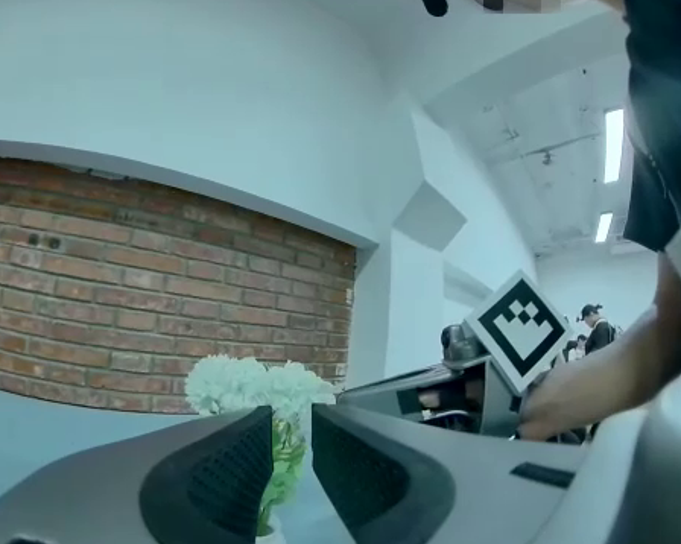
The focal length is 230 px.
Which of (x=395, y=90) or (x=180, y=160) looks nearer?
(x=180, y=160)

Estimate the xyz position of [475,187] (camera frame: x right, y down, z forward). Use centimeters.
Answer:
(121.8, -75.5, 196.6)

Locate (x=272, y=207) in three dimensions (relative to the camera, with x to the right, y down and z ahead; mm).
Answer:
(-205, -206, 688)

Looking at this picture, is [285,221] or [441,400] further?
[285,221]

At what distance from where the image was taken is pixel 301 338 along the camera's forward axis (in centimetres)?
80.4

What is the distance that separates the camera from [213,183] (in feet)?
1.789

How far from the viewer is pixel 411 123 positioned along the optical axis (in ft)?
3.009

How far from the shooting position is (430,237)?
106.9cm

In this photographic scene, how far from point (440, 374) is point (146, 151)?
2.413ft

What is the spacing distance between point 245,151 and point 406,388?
0.722 metres

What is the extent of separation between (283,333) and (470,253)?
140.5 cm

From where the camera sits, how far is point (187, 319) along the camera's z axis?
0.556m

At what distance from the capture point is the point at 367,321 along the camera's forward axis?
35.96 inches

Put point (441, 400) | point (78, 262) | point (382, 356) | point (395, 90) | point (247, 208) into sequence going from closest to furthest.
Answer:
point (441, 400)
point (78, 262)
point (247, 208)
point (382, 356)
point (395, 90)

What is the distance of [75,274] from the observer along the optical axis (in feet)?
1.179

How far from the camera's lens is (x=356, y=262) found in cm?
103.7

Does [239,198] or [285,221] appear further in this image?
[285,221]

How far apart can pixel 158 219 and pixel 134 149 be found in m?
0.213

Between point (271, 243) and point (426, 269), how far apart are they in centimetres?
68.4

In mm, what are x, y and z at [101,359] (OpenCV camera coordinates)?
(-619, 225, 372)

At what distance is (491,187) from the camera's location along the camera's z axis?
2.468 metres

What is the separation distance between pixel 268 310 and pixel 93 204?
25.36 inches

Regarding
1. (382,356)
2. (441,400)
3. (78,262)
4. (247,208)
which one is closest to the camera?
(441,400)
